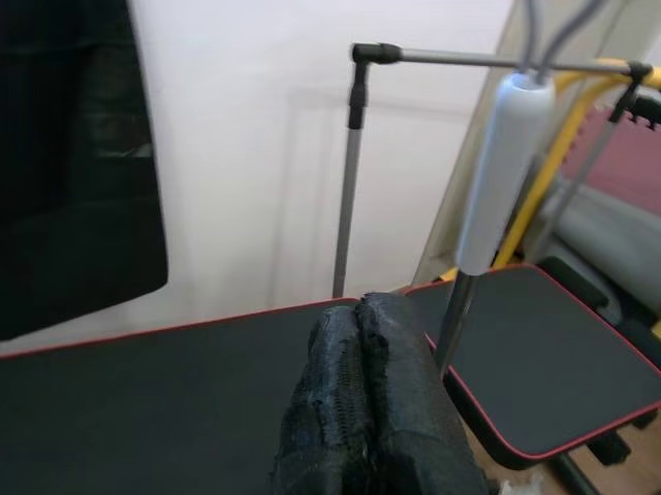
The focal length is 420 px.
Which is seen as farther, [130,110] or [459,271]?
[130,110]

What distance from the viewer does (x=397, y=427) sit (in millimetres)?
62

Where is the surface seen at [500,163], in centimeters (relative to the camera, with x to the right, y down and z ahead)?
(8.7, -4.3, 22.1)

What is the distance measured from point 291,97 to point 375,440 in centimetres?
63.6

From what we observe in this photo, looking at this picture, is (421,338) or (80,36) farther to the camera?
(80,36)

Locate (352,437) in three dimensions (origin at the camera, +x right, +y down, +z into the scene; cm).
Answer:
(0.2, 2.9, 6.1)

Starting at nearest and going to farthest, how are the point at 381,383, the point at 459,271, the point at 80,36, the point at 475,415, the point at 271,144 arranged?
1. the point at 381,383
2. the point at 459,271
3. the point at 80,36
4. the point at 475,415
5. the point at 271,144

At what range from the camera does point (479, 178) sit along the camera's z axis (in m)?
0.237

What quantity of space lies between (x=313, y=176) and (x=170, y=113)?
0.290 metres

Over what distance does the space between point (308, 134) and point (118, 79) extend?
1.006ft

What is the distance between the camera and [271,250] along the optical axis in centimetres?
78.6

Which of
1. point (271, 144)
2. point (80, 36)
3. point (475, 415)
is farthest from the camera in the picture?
point (271, 144)

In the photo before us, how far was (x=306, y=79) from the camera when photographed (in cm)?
63.8

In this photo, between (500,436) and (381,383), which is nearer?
(381,383)

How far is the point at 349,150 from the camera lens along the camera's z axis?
2.070 ft

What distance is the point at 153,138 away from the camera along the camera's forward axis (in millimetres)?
524

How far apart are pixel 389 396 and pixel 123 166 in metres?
0.538

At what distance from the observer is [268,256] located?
0.788 m

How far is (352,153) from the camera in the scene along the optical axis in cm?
63.0

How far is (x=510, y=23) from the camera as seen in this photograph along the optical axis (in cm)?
86.9

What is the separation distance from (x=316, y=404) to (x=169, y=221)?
587 millimetres

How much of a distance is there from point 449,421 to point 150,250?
23.94 inches

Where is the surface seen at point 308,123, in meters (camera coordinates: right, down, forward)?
(-0.048, -0.198, 0.685)
